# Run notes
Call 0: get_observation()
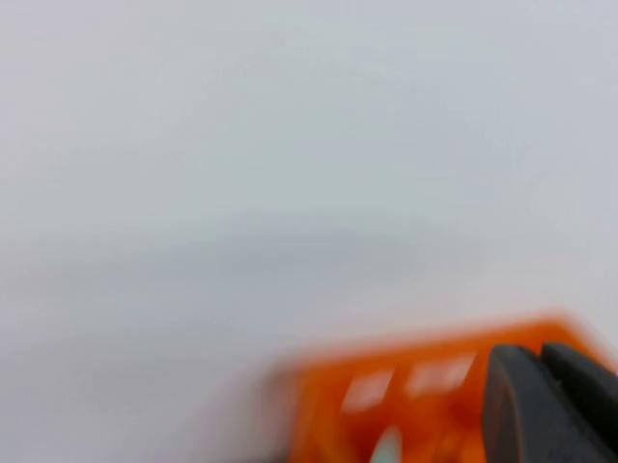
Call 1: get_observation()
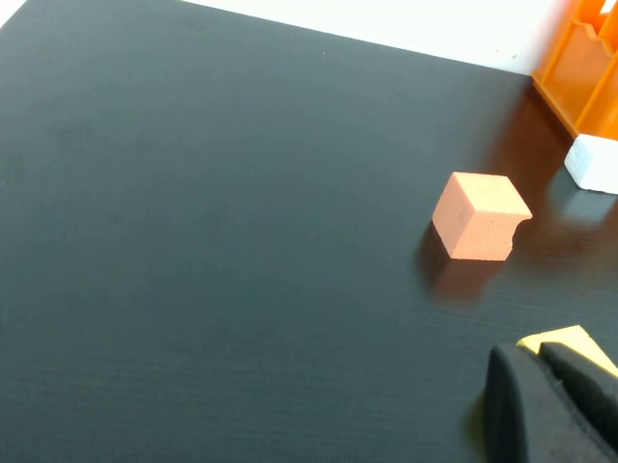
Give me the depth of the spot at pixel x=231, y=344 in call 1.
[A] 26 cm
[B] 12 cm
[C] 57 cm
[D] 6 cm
[A]
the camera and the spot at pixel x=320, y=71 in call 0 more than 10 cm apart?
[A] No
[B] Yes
[B]
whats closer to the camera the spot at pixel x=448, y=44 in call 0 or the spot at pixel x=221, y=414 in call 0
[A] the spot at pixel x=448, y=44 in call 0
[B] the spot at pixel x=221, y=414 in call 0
[A]
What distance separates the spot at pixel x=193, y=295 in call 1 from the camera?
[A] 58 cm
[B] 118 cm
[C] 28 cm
[C]
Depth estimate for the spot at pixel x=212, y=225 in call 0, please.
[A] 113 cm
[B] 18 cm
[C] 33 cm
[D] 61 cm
[C]
